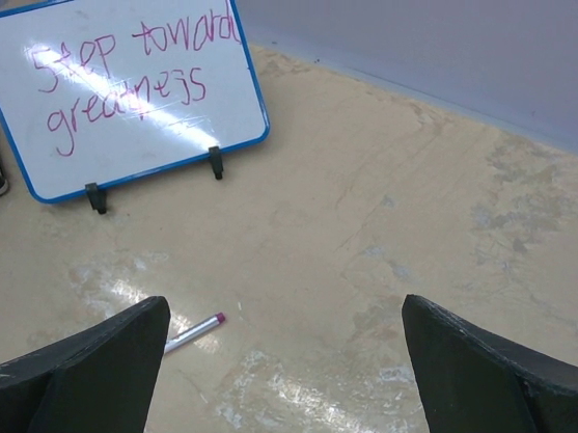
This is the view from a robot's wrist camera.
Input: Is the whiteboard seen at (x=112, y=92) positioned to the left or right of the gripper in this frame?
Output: left
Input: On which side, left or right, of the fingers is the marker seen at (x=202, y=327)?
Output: I'd say left.
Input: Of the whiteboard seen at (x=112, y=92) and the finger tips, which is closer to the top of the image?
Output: The whiteboard seen at (x=112, y=92) is closer to the top edge than the finger tips.
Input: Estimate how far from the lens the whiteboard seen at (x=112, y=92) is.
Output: Maybe 476mm.
